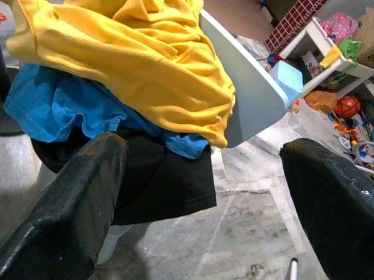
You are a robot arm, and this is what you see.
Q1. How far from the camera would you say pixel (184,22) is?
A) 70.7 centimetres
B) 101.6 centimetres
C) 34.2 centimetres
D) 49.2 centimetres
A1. C

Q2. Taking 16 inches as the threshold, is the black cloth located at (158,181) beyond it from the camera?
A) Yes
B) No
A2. B

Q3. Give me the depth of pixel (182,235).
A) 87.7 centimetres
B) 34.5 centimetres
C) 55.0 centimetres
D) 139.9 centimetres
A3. A

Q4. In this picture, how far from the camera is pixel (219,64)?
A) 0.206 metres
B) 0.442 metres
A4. B

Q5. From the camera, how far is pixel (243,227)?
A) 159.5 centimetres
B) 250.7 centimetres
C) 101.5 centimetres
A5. C

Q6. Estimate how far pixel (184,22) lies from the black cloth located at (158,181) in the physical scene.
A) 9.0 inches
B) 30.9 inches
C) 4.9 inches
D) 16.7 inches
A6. A

